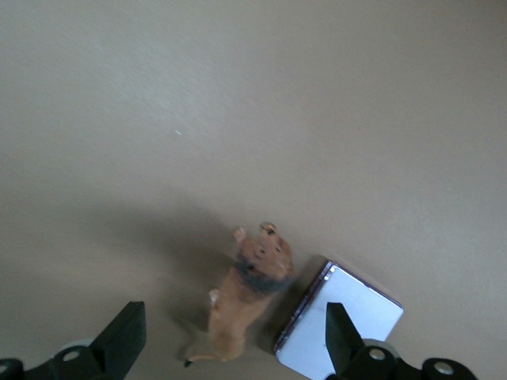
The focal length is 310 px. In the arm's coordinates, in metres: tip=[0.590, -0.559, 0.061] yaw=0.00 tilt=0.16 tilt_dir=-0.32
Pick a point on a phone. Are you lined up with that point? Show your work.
Phone: pixel (317, 325)
Spot straight below the gripper: (234, 296)
Gap right in the picture: about 0.064 m
Gap up in the picture: about -0.047 m
Picture right, in the arm's axes = (cos(yaw), sin(yaw)) = (cos(0.00), sin(0.00)) = (1.000, 0.000)
Picture up, in the arm's axes = (-sin(yaw), cos(yaw)) = (0.000, 1.000)
Move = gap right * picture right + gap up * picture up = 0.064 * (1.000, 0.000) + (-0.047) * (0.000, 1.000) = (0.064, -0.047) m
New position = tip + move = (0.590, -0.559) + (0.064, -0.047) = (0.654, -0.606) m
Length of the move = sqrt(0.064^2 + (-0.047)^2) = 0.079 m
Lined up (within 0.02 m)? 0.079 >= 0.02, so no
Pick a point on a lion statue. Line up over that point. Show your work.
Lion statue: pixel (249, 297)
Spot straight below the gripper: (234, 296)
Gap right in the picture: about 0.009 m
Gap up in the picture: about 0.001 m
Picture right, in the arm's axes = (cos(yaw), sin(yaw)) = (cos(0.00), sin(0.00)) = (1.000, 0.000)
Picture up, in the arm's axes = (-sin(yaw), cos(yaw)) = (0.000, 1.000)
Move = gap right * picture right + gap up * picture up = 0.009 * (1.000, 0.000) + 0.001 * (0.000, 1.000) = (0.009, 0.001) m
New position = tip + move = (0.590, -0.559) + (0.009, 0.001) = (0.599, -0.558) m
Length of the move = sqrt(0.009^2 + 0.001^2) = 0.009 m
Lined up to begin with (within 0.02 m)? 0.009 < 0.02, so yes
